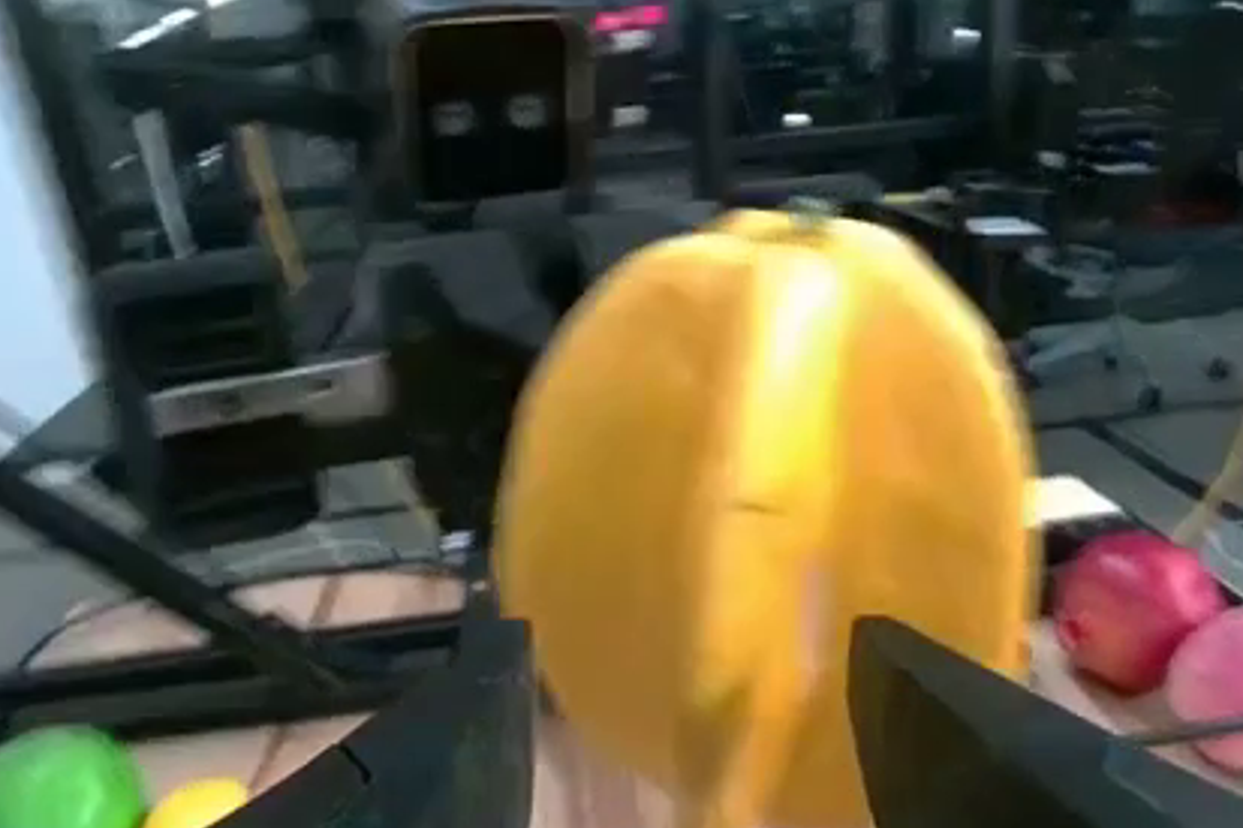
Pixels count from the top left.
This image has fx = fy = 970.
[INFO] required jaw opening for the pink fruit at (1133,597) (cm): 7.9
[INFO] the pink fruit at (1133,597) depth from viewpoint (cm): 48.0
